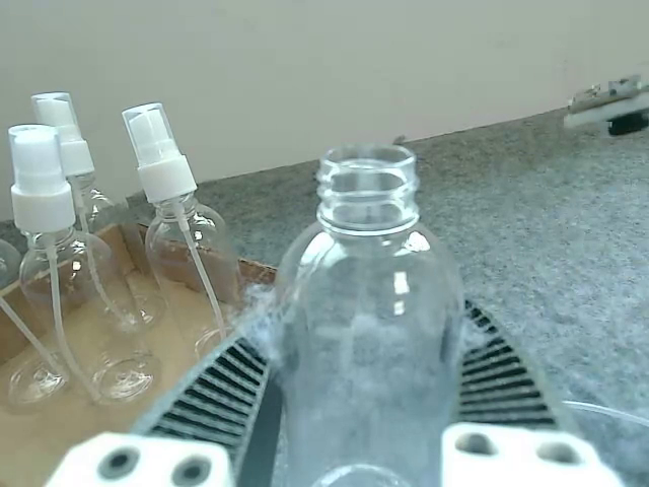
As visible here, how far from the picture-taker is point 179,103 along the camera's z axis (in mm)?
413

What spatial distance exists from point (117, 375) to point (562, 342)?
25.6 centimetres

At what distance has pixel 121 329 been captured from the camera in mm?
286

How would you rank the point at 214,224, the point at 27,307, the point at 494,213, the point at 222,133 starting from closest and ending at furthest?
1. the point at 214,224
2. the point at 27,307
3. the point at 494,213
4. the point at 222,133

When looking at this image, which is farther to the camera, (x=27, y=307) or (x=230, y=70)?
(x=230, y=70)

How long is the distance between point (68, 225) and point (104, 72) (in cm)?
23.7

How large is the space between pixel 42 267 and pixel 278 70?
283 millimetres

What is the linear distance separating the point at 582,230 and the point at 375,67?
0.236 metres

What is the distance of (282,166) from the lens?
18.55 inches

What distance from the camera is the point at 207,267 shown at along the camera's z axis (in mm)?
231

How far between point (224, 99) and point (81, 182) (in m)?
0.209

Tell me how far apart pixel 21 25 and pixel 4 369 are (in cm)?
26.0

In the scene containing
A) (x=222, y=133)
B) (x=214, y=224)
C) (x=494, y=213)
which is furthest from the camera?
(x=222, y=133)

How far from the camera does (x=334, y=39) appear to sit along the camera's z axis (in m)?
0.418

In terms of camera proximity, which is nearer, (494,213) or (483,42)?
(494,213)

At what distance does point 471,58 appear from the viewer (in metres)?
0.462

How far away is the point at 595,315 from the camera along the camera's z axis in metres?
0.274

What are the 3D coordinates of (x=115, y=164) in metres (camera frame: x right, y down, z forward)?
(-0.194, -0.071, 0.426)

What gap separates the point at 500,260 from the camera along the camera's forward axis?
323mm

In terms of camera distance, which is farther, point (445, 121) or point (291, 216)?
point (445, 121)

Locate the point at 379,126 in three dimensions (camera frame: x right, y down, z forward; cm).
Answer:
(5.7, -11.9, 47.4)

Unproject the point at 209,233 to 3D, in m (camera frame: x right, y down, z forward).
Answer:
(-0.057, -0.004, 0.228)

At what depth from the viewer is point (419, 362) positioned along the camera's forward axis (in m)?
0.111
